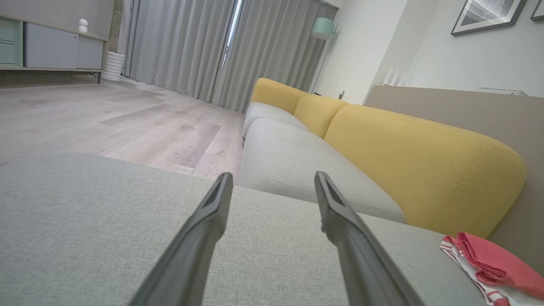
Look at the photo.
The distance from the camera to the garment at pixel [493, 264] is 13.8 inches.
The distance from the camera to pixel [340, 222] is 3.0 inches.
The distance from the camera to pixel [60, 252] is 7.3 inches.
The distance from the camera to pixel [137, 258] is 8.1 inches.
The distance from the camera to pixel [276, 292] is 8.6 inches.
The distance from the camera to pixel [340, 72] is 99.4 inches.
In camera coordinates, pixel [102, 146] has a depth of 43.4 inches.
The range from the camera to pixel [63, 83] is 74.4 inches.
